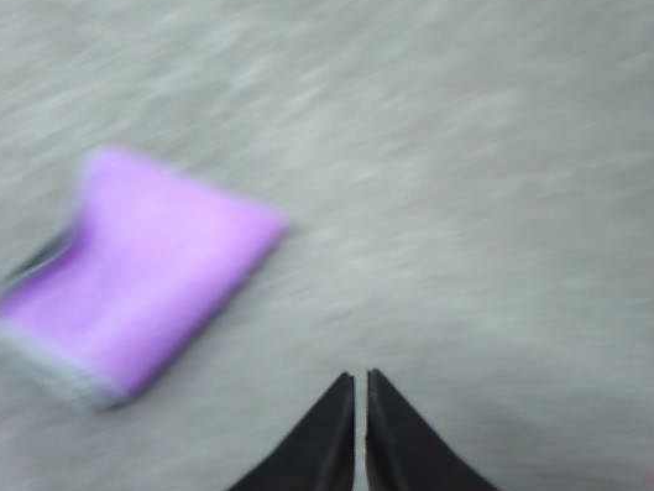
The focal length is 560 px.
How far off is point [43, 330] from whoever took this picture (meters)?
0.300 m
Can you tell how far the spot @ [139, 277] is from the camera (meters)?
0.312 m
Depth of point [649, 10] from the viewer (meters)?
0.392 m
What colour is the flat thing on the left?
It's purple, with a greyish strip along its lower edge.
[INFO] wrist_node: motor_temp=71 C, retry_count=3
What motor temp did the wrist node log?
The wrist node logged a motor temp of 71 C.
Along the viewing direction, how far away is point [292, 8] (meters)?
0.486 m
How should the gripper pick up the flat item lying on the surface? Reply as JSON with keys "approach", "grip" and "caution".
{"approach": "come down slowly over the raised, folded edge", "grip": "pinch that edge lightly between the fingertips", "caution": "it looks thin and may bend or slide, so check the hold before lifting"}
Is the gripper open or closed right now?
The gripper looks closed or very nearly so, with only a thin gap between its fingertips.
